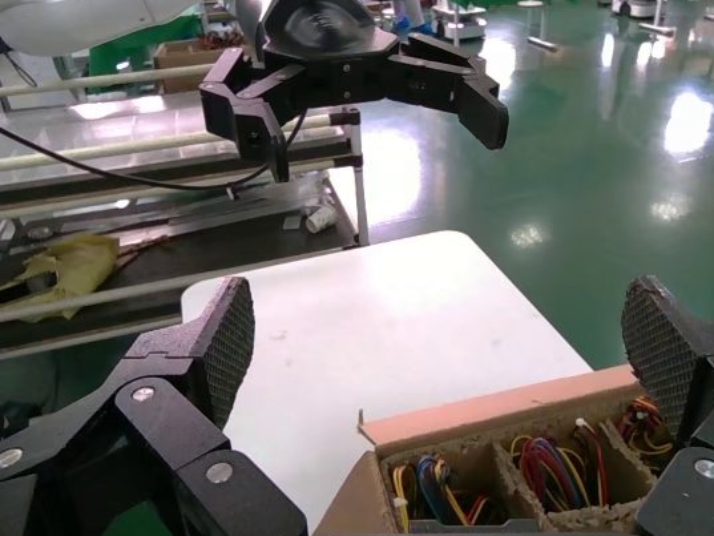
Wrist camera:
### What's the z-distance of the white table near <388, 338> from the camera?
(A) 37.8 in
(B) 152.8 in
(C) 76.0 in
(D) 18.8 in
(A) 37.8 in

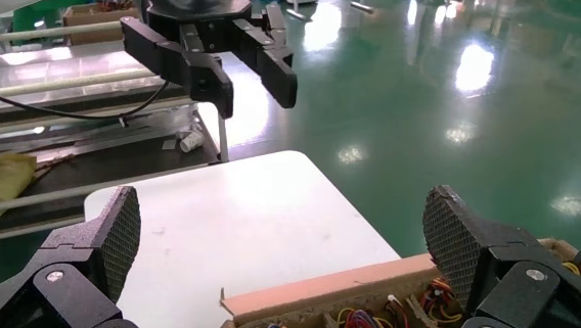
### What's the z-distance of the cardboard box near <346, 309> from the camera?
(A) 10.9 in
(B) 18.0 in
(B) 18.0 in

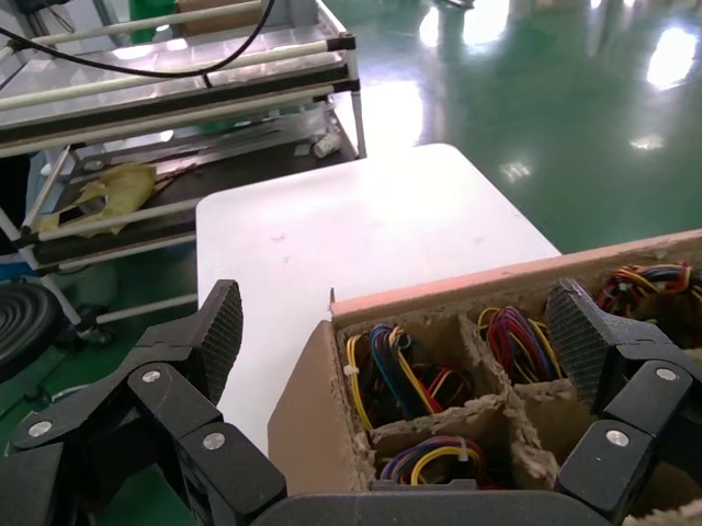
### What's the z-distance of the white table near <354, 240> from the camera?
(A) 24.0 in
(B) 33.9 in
(B) 33.9 in

